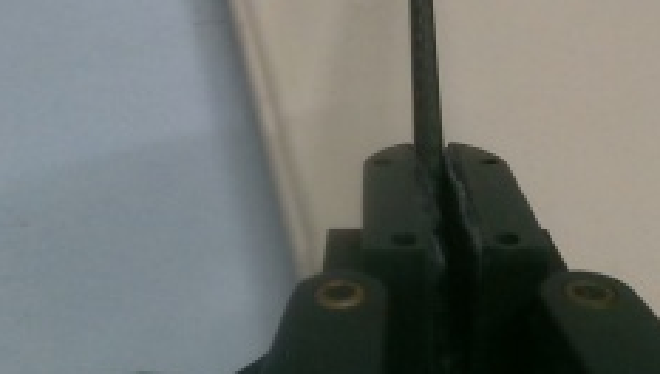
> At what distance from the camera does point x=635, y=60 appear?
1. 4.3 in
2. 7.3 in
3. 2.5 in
2
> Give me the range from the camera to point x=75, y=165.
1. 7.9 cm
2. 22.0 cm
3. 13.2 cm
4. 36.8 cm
3
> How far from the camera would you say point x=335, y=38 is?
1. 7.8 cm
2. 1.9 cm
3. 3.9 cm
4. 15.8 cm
4
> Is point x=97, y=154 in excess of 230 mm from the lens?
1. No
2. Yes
1
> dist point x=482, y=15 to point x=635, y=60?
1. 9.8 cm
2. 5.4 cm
2
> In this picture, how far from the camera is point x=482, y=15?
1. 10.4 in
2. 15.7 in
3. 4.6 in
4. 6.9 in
4
